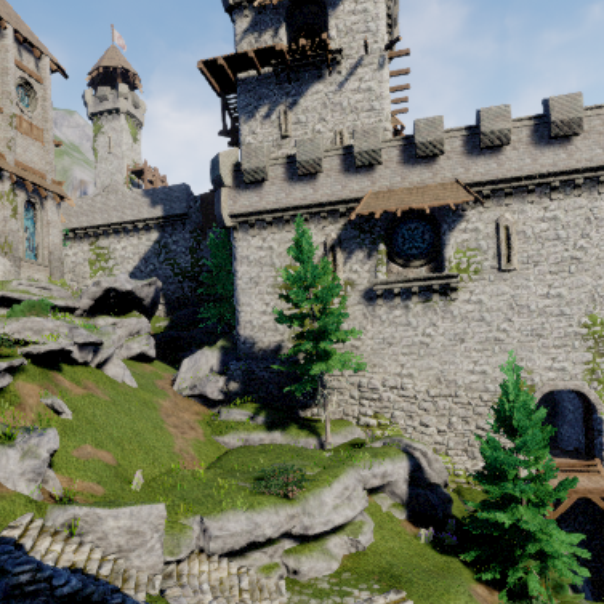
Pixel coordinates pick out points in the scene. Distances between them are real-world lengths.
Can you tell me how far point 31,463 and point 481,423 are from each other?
20472 mm

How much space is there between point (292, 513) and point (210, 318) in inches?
929

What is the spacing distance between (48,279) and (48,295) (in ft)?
4.33

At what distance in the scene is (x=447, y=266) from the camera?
87.8ft

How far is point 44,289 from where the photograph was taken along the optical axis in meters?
29.2

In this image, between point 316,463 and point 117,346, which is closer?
point 316,463

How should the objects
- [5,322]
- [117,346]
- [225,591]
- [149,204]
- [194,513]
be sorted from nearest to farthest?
[225,591] → [194,513] → [5,322] → [117,346] → [149,204]

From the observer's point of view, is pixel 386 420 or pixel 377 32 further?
pixel 377 32

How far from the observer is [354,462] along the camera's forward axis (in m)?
19.8

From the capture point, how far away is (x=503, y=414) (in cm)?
1855

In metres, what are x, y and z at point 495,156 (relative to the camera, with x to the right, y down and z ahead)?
(9.28, -6.90, 26.70)

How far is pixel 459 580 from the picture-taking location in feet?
53.5

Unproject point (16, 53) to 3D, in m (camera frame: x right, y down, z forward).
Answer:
(-17.67, -15.18, 32.10)

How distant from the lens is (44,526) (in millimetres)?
12132

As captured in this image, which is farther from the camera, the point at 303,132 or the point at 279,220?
the point at 303,132

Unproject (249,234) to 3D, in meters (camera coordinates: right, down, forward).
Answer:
(-3.04, -3.65, 29.10)

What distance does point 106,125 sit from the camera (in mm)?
72629

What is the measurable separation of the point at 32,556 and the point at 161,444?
10.8 metres

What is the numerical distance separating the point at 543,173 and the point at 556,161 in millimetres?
792

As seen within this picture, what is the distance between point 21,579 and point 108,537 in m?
4.37

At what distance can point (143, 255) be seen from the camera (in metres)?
44.7

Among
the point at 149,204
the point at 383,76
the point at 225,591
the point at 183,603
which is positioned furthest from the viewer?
the point at 149,204

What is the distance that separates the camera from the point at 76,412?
1864 centimetres
